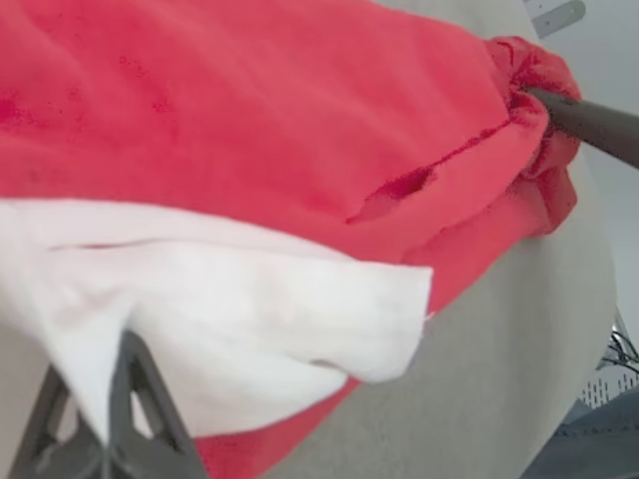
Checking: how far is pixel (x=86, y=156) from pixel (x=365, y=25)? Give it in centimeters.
16.5 cm
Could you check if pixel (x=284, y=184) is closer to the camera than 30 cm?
yes
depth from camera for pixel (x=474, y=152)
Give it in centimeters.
33.5 cm
